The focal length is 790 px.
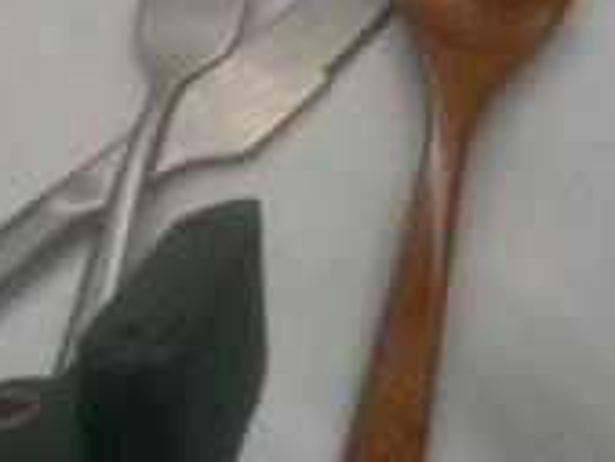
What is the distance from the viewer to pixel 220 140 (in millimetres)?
164

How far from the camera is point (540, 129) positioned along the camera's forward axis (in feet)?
0.529

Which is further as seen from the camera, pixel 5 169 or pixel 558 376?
pixel 5 169

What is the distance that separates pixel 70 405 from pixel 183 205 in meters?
0.096

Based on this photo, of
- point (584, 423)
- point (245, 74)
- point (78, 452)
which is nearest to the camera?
point (78, 452)

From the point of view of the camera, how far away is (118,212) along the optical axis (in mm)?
157

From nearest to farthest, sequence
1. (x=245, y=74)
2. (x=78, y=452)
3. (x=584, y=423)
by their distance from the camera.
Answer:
1. (x=78, y=452)
2. (x=584, y=423)
3. (x=245, y=74)

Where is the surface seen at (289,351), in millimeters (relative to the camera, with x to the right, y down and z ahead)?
(-3, 22, 151)

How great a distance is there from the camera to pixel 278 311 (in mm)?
154

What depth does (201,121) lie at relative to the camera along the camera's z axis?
0.165 meters

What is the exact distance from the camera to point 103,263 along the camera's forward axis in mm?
155

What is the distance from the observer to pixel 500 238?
154 millimetres

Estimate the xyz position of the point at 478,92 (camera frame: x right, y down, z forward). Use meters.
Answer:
(0.034, -0.028, 0.154)

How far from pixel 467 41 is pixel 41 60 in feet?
0.305

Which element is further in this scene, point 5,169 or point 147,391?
point 5,169

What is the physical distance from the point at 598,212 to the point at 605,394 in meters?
0.036

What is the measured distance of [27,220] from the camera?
0.526ft

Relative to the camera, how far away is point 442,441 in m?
0.142

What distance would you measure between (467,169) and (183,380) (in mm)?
102

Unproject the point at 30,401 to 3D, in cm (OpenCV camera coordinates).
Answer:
(-2.3, 1.4, 7.0)

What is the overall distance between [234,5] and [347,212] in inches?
2.09

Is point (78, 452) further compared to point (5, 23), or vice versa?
point (5, 23)

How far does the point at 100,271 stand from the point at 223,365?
0.076 meters
